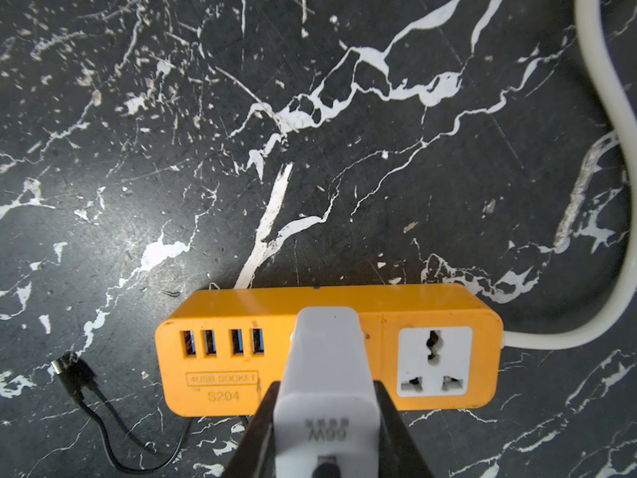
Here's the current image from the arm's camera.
Please tell me whether the white charger at x=327, y=351 or the orange power strip at x=371, y=305 is farther from the camera. Reply in plain English.
The orange power strip is the more distant one.
How distant is the white charger at x=327, y=351 from the orange power strip at x=371, y=305, in cm? Roughly is fine. Reply in plain English.
Around 3 cm.
Measure how far the point at x=34, y=118 and the point at x=404, y=285 are from each other. Give it in cm. Roughly is fine. Reply in plain English.
That's roughly 19 cm.
From where this photo was taken, how far away is the point at x=87, y=63, in cm? Roughly is fine. Reply in plain English.
12 cm from the camera.
